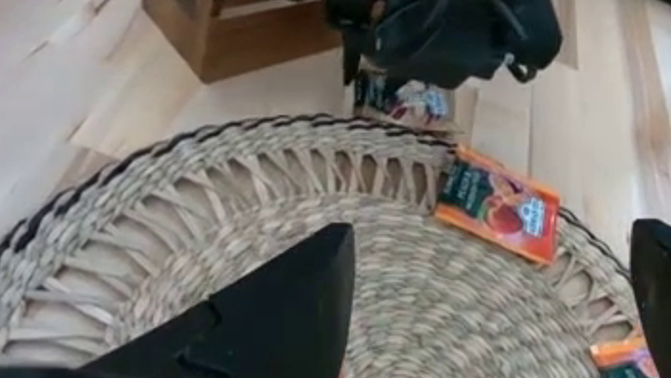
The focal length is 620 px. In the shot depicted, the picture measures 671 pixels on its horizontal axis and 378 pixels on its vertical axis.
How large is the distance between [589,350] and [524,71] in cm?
16.5

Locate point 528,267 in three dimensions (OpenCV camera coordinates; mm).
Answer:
(111, 46, 351)

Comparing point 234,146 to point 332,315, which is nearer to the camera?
point 332,315

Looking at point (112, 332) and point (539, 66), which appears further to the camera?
point (539, 66)

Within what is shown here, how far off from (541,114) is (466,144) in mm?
86

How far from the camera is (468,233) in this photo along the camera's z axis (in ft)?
1.159

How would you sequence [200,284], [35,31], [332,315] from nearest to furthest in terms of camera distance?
[332,315] → [200,284] → [35,31]

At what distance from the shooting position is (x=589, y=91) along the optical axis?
0.498 metres

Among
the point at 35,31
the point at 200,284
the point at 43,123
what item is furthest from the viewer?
the point at 35,31

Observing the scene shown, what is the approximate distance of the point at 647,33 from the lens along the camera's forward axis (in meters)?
0.598

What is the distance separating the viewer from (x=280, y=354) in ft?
0.243

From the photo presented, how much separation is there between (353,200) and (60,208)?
0.142 m

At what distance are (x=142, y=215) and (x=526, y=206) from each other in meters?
0.216

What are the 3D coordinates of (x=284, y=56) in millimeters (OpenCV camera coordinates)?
(-32, -88, 418)

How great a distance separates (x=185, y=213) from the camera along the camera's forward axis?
32.4 centimetres

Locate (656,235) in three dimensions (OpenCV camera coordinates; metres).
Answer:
(0.051, 0.008, 0.093)

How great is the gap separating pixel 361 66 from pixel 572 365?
0.787 ft

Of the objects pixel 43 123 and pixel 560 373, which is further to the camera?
pixel 43 123

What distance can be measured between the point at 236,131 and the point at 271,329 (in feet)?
0.988

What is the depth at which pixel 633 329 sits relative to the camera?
1.124 ft

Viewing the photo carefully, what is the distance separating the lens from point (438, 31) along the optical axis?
280mm

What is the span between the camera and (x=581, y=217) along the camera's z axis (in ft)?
1.309

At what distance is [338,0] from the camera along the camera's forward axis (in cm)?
34.5
